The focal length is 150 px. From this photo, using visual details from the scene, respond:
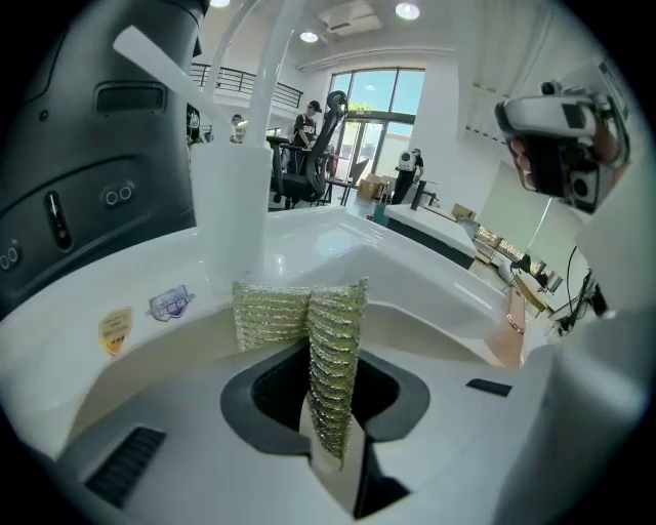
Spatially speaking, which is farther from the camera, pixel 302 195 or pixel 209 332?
pixel 302 195

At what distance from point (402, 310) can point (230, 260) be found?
0.483 ft

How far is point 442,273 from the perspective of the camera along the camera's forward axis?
0.668ft

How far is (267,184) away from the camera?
9.9cm

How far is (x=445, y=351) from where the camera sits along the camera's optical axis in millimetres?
103

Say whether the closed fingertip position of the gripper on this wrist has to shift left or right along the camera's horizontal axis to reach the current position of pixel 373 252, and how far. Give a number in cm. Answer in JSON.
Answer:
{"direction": "right", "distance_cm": 6.9}

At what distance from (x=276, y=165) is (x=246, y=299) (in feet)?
3.668

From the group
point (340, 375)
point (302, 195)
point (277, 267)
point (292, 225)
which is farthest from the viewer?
point (302, 195)

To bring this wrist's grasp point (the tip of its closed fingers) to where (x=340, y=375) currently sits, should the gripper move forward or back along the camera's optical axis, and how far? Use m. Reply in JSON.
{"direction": "back", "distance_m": 0.034}

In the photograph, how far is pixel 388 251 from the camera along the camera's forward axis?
0.238m

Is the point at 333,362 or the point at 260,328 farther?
the point at 260,328

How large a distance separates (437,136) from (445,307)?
4.756 m

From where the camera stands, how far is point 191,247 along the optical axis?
139 mm

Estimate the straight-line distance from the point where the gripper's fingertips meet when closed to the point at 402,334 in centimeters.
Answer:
6.7

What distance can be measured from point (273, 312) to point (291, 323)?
14 mm

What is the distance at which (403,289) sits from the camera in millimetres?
200

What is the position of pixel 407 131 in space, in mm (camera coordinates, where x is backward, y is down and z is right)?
(-3267, -3725, 2331)

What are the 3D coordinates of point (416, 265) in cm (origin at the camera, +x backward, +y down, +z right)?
(-21.7, 0.3, 14.1)

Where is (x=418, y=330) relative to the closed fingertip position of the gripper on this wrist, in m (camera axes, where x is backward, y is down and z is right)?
(-0.008, 0.006, 0.075)

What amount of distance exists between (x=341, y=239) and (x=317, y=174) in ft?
3.255

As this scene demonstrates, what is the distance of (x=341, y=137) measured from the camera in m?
4.515

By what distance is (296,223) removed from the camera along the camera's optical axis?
23.5 cm

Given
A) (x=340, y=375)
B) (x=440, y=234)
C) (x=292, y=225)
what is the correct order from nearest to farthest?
1. (x=340, y=375)
2. (x=292, y=225)
3. (x=440, y=234)

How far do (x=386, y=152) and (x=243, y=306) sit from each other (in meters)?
5.379

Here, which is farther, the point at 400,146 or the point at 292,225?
the point at 400,146

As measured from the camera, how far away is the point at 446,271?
0.205 meters

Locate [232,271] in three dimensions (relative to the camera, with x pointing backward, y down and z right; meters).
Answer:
(-0.110, 0.006, -0.072)
